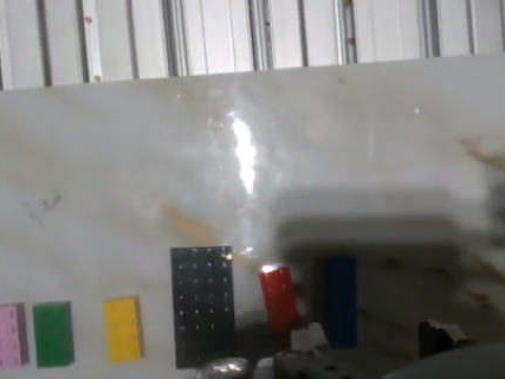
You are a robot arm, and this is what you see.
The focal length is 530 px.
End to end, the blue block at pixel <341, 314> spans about 2 in.
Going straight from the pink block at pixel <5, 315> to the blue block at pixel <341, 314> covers 7 in.
